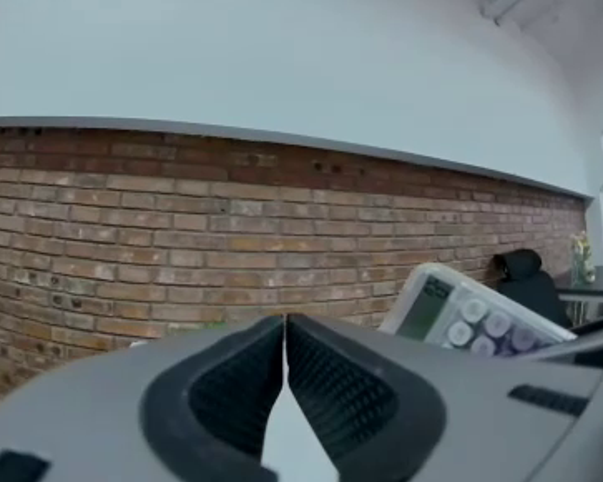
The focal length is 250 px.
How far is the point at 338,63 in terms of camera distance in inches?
29.99

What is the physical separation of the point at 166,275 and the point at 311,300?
0.480 m

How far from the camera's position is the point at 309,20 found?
0.728 m

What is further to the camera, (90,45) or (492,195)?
(492,195)

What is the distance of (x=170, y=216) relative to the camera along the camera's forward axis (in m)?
0.726

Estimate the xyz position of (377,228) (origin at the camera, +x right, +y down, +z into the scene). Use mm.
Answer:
(296, -44, 960)

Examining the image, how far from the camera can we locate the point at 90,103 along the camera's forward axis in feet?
1.674

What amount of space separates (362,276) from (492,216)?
35.42 inches

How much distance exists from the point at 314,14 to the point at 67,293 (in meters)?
1.345

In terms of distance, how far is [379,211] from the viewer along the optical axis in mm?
966

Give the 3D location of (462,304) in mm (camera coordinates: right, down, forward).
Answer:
(117, 50, 170)

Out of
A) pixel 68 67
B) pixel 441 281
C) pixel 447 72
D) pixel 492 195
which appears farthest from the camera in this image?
pixel 492 195

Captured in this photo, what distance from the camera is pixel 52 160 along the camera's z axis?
1.922ft

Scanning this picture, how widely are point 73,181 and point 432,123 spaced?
4.442 ft

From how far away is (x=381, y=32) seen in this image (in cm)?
83.8

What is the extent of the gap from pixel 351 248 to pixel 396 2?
1248 millimetres

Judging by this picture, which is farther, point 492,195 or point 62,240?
point 492,195

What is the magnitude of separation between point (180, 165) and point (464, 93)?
4.341 ft

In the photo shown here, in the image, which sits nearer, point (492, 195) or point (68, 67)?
point (68, 67)

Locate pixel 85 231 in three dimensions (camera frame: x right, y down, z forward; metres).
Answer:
(-0.677, -0.003, 0.636)

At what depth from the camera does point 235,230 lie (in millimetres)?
792

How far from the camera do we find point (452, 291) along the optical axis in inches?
6.97

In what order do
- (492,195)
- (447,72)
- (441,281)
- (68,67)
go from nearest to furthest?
(441,281)
(68,67)
(447,72)
(492,195)
